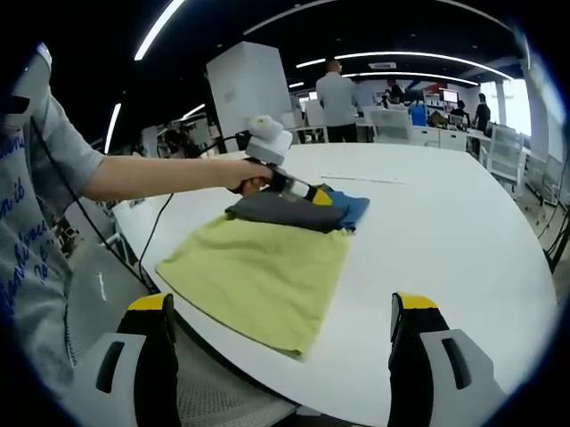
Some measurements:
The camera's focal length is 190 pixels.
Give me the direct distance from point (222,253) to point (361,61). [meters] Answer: 6.54 meters
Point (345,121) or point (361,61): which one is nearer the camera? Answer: point (345,121)
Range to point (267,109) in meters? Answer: 2.86 meters
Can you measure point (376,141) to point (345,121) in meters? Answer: 0.42 meters
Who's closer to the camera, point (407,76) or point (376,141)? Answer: point (376,141)
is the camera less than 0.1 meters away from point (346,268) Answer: no
